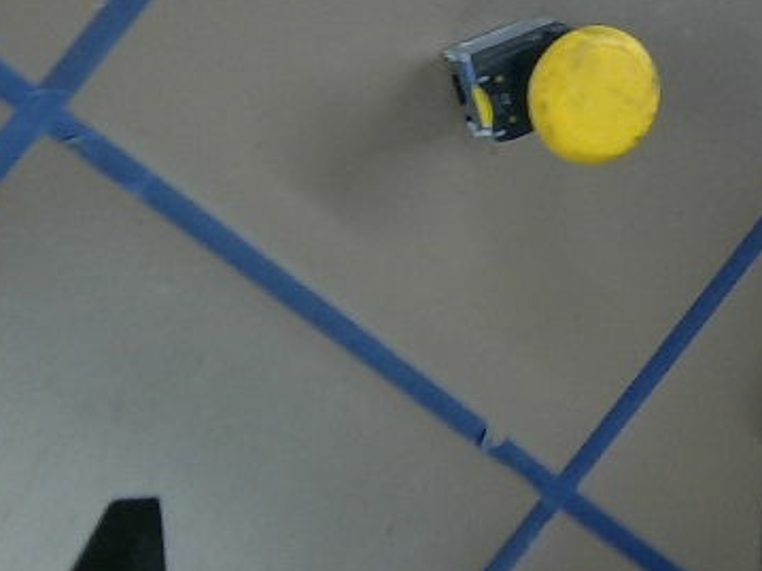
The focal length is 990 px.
The gripper needs to line up with the yellow cap at pixel (595,81); what side-to-side move does that take, in centimeters? Digits only. Count right as positive.
+4.7

How much farther forward along the tool axis is the yellow cap at pixel (595,81) than the fingertips, in centimeters? Digits only.
12.4

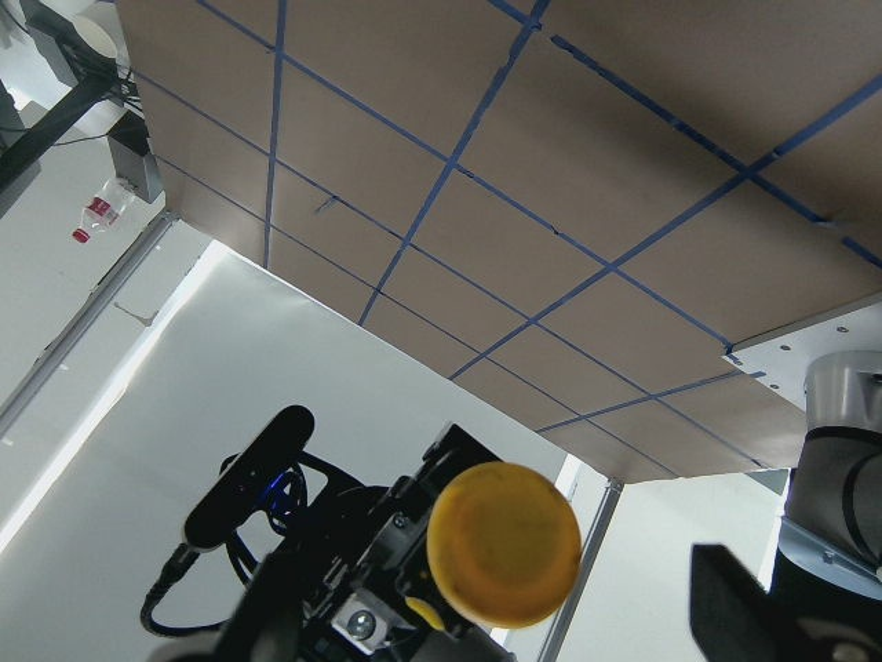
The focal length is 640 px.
The gripper needs to line up with the yellow cap at pixel (503,545); what side-to-side move does that take, in centimeters? Digits only. Count right as positive.
+0.3

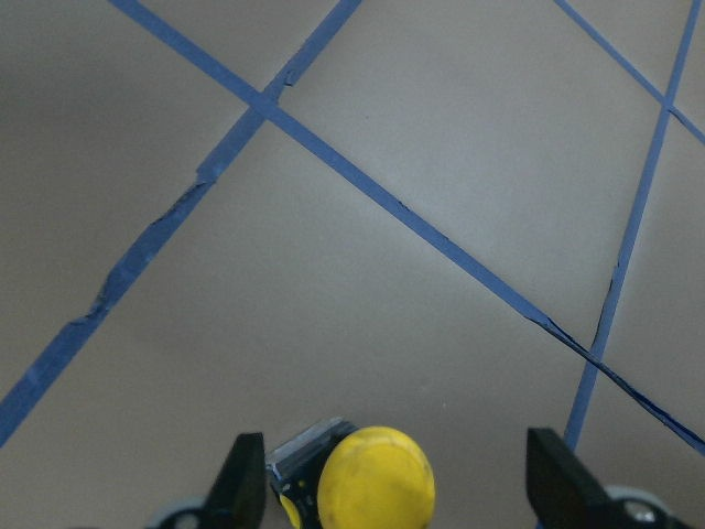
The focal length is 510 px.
The gripper needs to line up with the yellow cap at pixel (376,485); what side-to-side move does that take, in centimeters? Digits only. Count right as positive.
-0.4

